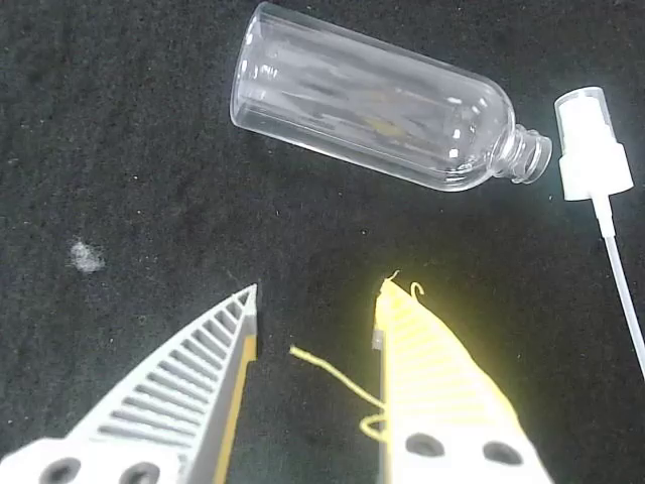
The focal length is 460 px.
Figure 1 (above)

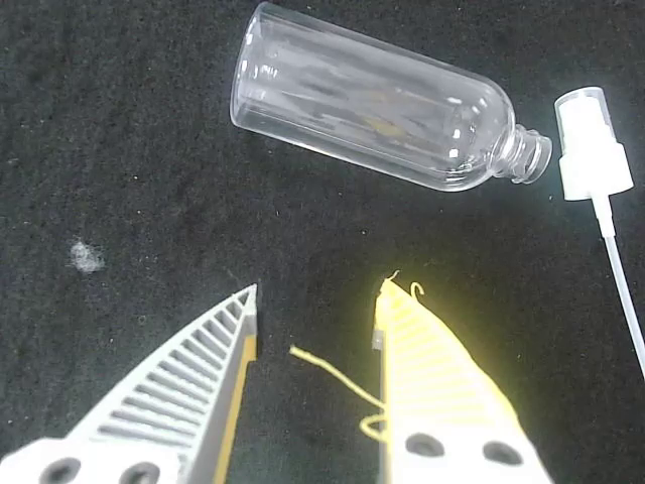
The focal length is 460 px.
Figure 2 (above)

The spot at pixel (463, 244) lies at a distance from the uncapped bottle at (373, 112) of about 2.7 in.
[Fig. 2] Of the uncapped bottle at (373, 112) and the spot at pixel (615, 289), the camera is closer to the uncapped bottle at (373, 112).
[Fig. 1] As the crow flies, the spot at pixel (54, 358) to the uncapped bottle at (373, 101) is 5.7 in.
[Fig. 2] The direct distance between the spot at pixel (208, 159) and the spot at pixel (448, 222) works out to 3.9 in.
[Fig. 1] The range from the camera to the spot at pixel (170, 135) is 6.9 in.
